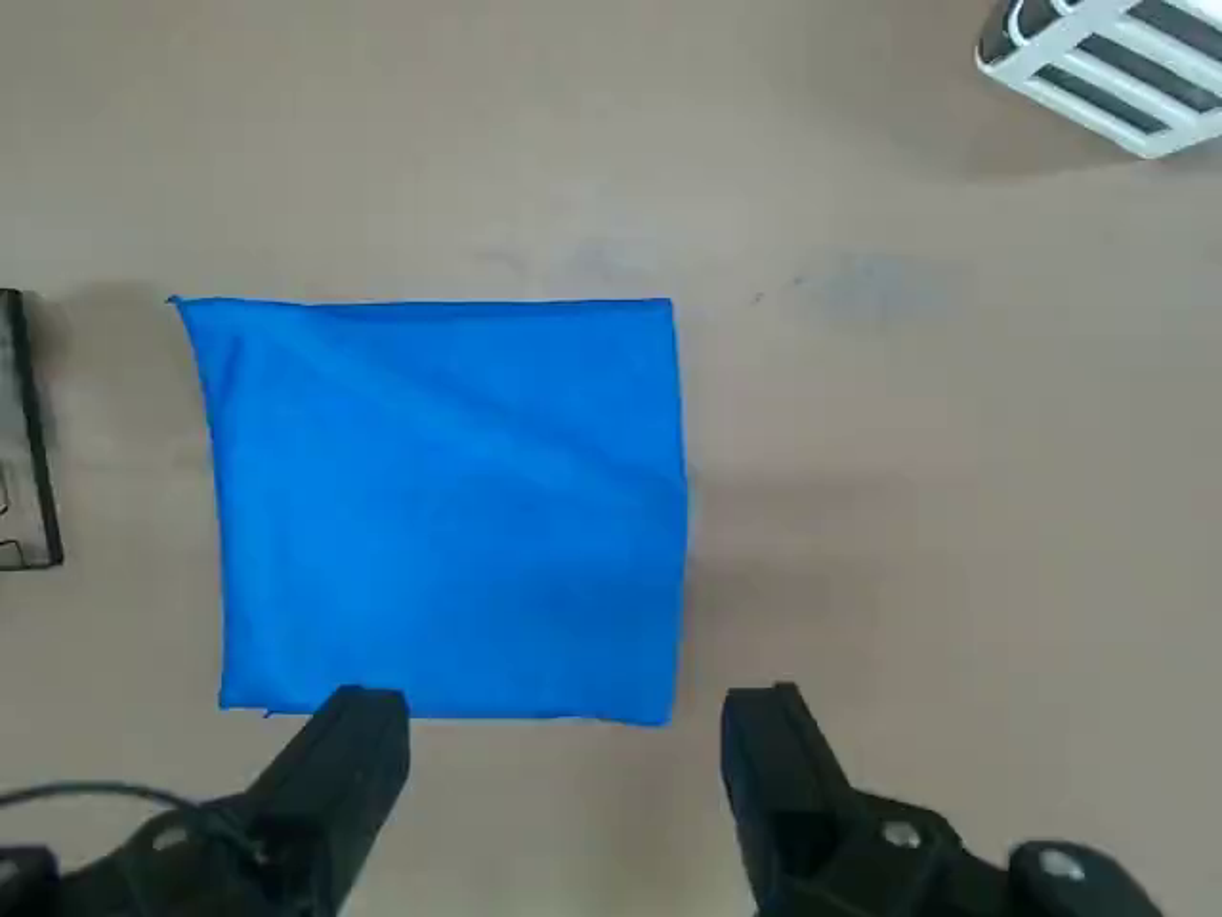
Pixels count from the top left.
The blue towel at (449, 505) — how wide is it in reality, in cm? Probably around 38.4 centimetres.
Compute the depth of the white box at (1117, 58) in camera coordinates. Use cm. Close to 47.2 centimetres.
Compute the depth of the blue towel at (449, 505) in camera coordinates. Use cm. Somewhere near 60.0 centimetres.
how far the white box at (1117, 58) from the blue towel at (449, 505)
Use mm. 560 millimetres
